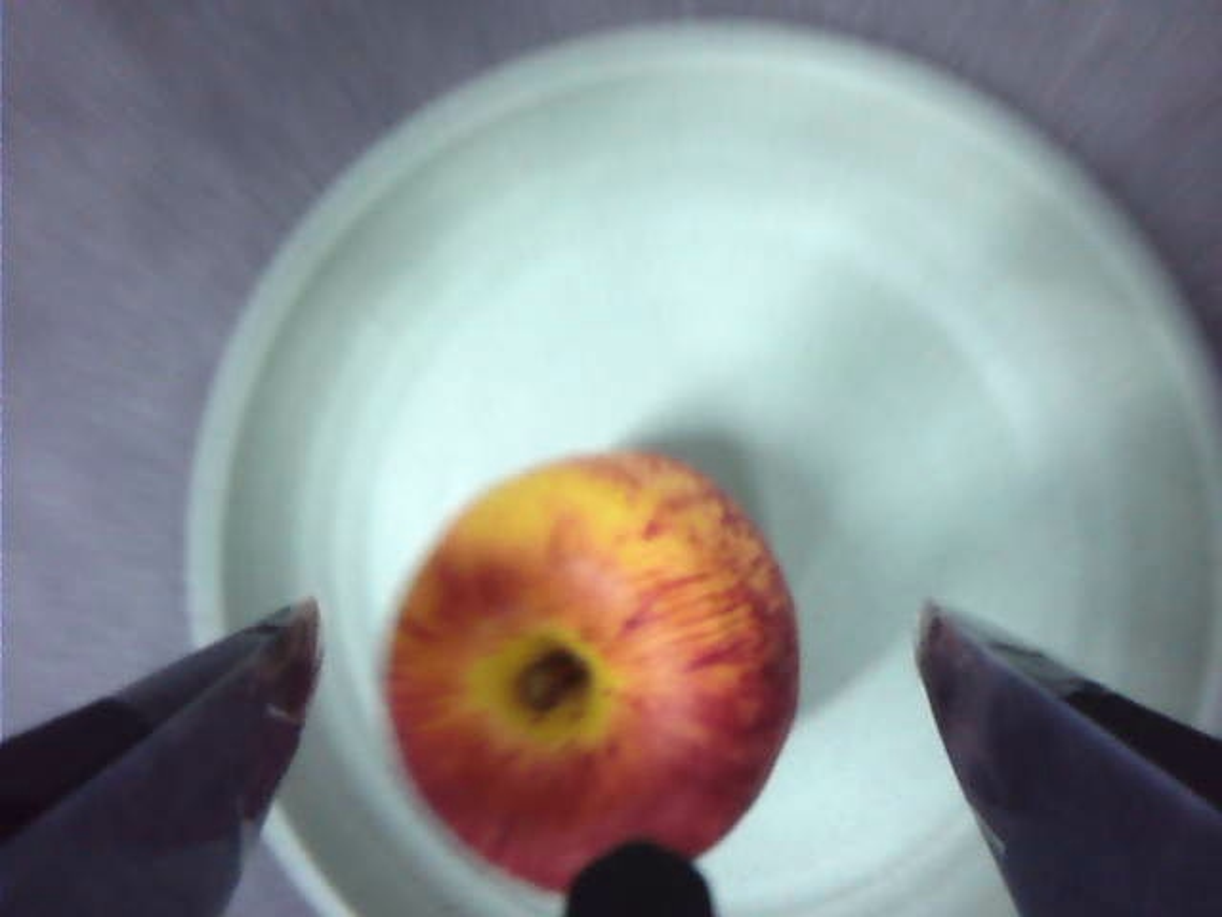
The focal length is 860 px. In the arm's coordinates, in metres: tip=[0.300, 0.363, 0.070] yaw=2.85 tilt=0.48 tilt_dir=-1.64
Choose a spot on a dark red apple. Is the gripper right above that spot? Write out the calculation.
Dark red apple: pixel (594, 660)
Where the gripper would land: (625, 622)
Offset right in the image ≈ -0.003 m
Offset up in the image ≈ -0.004 m
Image right, in the arm's axes = (cos(yaw), sin(yaw)) = (cos(2.85), sin(2.85)) = (-0.958, 0.287)
Image up, in the arm's axes = (-sin(yaw), cos(yaw)) = (-0.287, -0.958)
Move = offset right × image right + offset up × image up = -0.003 × (-0.958, 0.287) + (-0.004) × (-0.287, -0.958) = (0.004, 0.003) m
New position = tip + move = (0.300, 0.363) + (0.004, 0.003) = (0.304, 0.366) m
Distance to move = √(0.004² + 0.003²) = 0.005 m
Lined up (within 0.02 m)? 0.005 < 0.02, so yes
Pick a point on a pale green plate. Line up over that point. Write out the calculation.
Pale green plate: pixel (919, 342)
Where the gripper would land: (625, 622)
Offset right in the image ≈ 0.055 m
Offset up in the image ≈ 0.054 m
Image right, in the arm's axes = (cos(yaw), sin(yaw)) = (cos(2.85), sin(2.85)) = (-0.958, 0.287)
Image up, in the arm's axes = (-sin(yaw), cos(yaw)) = (-0.287, -0.958)
Move = offset right × image right + offset up × image up = 0.055 × (-0.958, 0.287) + 0.054 × (-0.287, -0.958) = (-0.068, -0.036) m
New position = tip + move = (0.300, 0.363) + (-0.068, -0.036) = (0.232, 0.327) m
Distance to move = √((-0.068)² + (-0.036)²) = 0.077 m
Lined up to begin with (within 0.02 m)? 0.077 ≥ 0.02, so no
